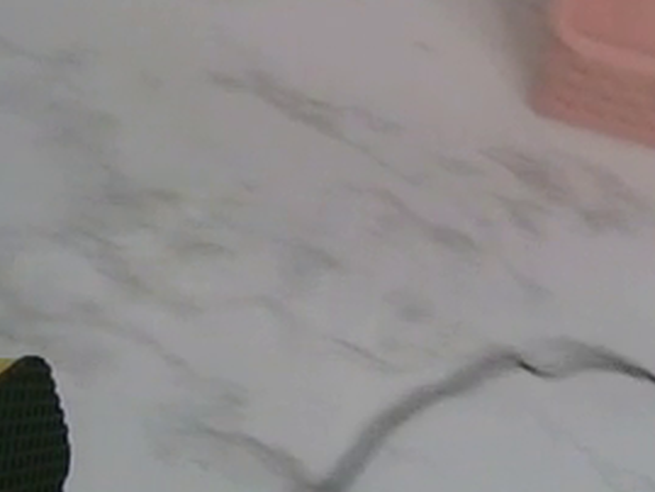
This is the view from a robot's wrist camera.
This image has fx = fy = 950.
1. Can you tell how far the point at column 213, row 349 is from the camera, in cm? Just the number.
42.8
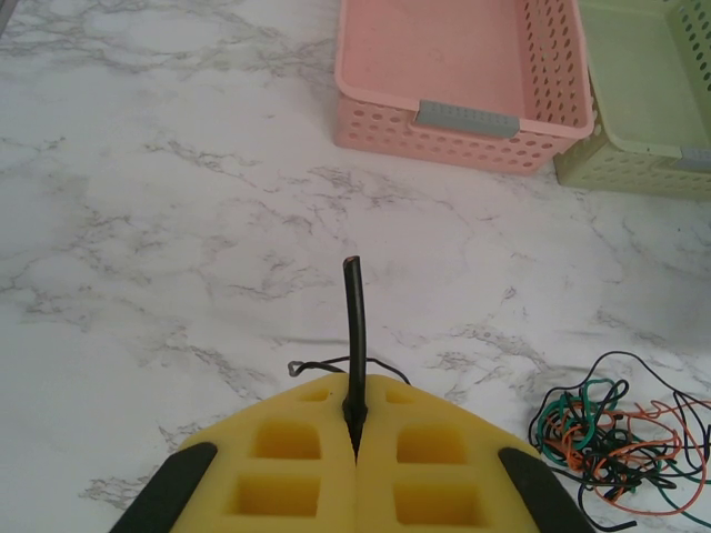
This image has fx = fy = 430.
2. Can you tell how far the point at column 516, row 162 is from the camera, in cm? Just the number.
39.3
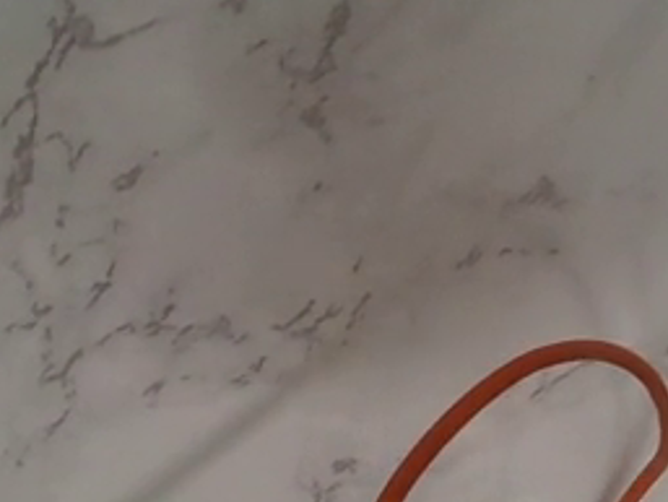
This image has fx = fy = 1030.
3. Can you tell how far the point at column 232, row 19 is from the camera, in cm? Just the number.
11.3
